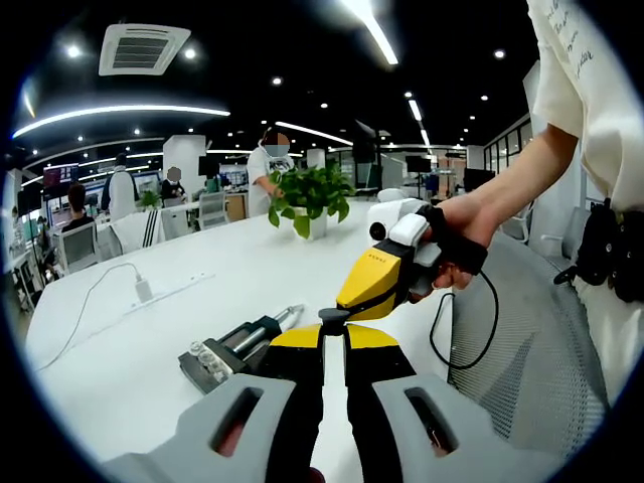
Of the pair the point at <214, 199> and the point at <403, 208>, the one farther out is the point at <214, 199>.
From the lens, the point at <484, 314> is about 242 mm away.
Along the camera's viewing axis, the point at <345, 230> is 945 mm out.
